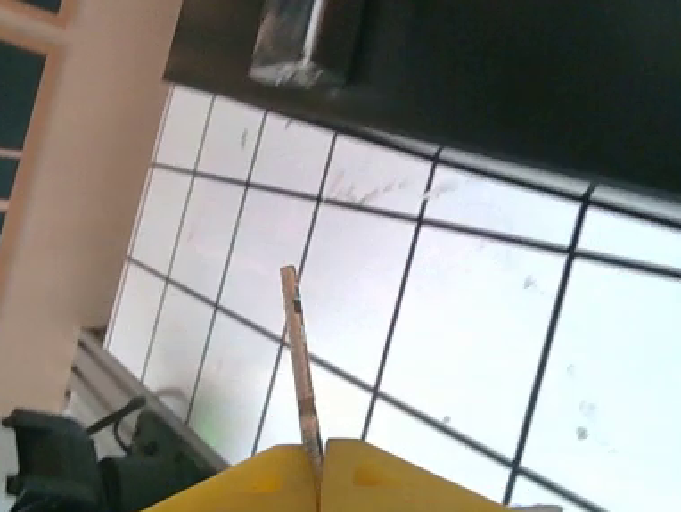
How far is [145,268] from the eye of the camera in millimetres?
681

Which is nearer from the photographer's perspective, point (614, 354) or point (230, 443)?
point (614, 354)

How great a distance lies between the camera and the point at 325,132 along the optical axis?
1.599ft

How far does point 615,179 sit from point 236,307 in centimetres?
43.9

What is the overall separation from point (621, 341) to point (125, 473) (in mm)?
349

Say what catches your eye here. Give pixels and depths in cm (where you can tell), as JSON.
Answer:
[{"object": "small silver padlock", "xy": [311, 20], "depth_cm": 17.0}, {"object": "key", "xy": [298, 368]}]

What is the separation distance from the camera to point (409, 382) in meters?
0.385

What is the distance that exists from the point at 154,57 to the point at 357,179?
418 mm

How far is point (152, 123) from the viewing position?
0.766 m

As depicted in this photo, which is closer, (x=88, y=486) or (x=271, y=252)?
(x=88, y=486)

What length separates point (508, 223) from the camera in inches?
13.82

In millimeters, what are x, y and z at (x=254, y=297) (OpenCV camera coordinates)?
(-64, 30, 520)

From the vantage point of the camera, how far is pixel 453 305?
1.213 feet

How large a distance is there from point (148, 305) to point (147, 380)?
7.1 centimetres

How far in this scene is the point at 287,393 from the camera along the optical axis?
0.467 metres

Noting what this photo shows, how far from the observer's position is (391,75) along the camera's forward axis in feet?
0.545

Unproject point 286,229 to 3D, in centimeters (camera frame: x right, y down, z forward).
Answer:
(-3.9, -2.0, 50.4)

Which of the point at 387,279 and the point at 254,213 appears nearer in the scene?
the point at 387,279
